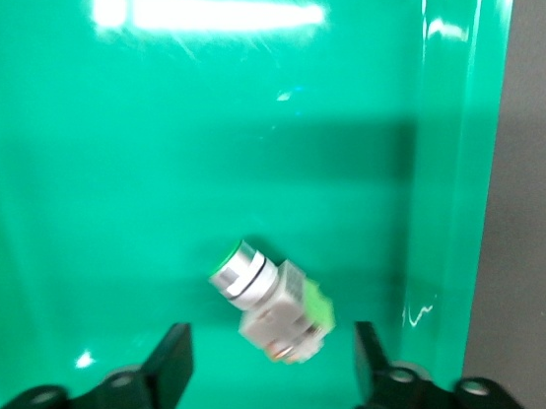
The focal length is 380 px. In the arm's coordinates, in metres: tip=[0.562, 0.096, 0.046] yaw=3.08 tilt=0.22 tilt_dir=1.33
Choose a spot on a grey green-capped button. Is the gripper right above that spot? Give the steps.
Grey green-capped button: at (270, 301)
Spot straight below the gripper: (277, 331)
Error right in the picture ≈ -0.003 m
Error up in the picture ≈ 0.015 m
Picture right, in the arm's axes = (cos(yaw), sin(yaw)) = (cos(3.08), sin(3.08)) = (-0.998, 0.062)
Picture up, in the arm's axes = (-sin(yaw), cos(yaw)) = (-0.062, -0.998)
Move = error right × picture right + error up × picture up = -0.003 × (-0.998, 0.062) + 0.015 × (-0.062, -0.998) = (0.002, -0.015) m
Target = tip + move = (0.562, 0.096) + (0.002, -0.015) = (0.564, 0.081) m
Length of the move = √(0.002² + (-0.015)²) = 0.015 m
Lined up (within 0.02 m)? 0.015 < 0.02, so yes
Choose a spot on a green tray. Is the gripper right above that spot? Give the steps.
Green tray: at (99, 188)
Spot straight below the gripper: (277, 331)
Error right in the picture ≈ -0.093 m
Error up in the picture ≈ 0.063 m
Picture right, in the arm's axes = (cos(yaw), sin(yaw)) = (cos(3.08), sin(3.08)) = (-0.998, 0.062)
Picture up, in the arm's axes = (-sin(yaw), cos(yaw)) = (-0.062, -0.998)
Move = error right × picture right + error up × picture up = -0.093 × (-0.998, 0.062) + 0.063 × (-0.062, -0.998) = (0.089, -0.069) m
Target = tip + move = (0.562, 0.096) + (0.089, -0.069) = (0.651, 0.027) m
Length of the move = √(0.089² + (-0.069)²) = 0.113 m
Lined up (within 0.02 m)? 0.113 ≥ 0.02, so no
